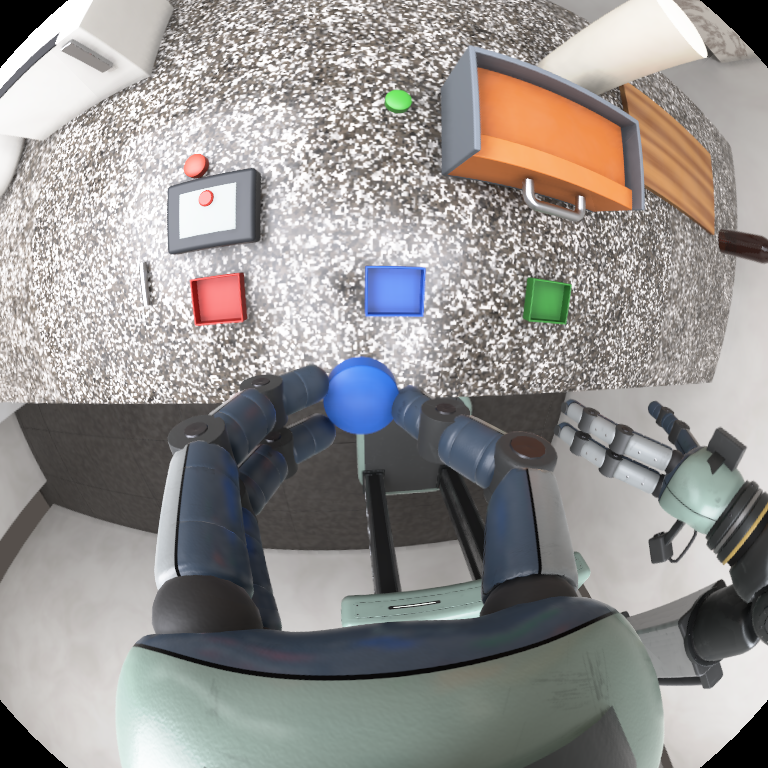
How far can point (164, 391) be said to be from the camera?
37.1 cm

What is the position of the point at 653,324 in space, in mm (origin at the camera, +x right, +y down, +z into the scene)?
(531, -117, 414)

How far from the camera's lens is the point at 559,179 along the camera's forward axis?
0.757 feet

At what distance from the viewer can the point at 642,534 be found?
0.871 meters

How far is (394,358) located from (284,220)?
0.735ft

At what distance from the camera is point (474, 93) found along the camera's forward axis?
17.5cm

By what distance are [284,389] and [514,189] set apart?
39.0 cm

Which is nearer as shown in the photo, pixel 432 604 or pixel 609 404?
pixel 432 604

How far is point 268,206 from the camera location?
294 millimetres

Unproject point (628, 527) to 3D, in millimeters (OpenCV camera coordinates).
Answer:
(1156, 678, 967)

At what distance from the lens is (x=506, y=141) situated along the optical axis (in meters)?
0.211

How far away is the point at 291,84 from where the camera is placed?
0.225 metres

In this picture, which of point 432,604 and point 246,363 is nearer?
point 246,363

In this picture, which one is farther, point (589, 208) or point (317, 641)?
point (589, 208)

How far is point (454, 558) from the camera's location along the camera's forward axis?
71.96 inches

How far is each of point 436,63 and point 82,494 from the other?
3.301 m

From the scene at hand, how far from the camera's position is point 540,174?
9.12 inches

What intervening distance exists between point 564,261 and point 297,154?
385 mm

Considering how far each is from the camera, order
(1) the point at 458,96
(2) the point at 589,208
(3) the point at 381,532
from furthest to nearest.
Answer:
(3) the point at 381,532
(2) the point at 589,208
(1) the point at 458,96

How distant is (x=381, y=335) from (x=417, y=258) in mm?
107

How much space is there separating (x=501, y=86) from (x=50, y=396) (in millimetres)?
890

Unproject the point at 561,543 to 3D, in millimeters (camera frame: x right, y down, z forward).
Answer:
(38, 34, 50)

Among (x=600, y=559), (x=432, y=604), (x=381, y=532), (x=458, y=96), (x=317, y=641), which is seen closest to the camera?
(x=317, y=641)
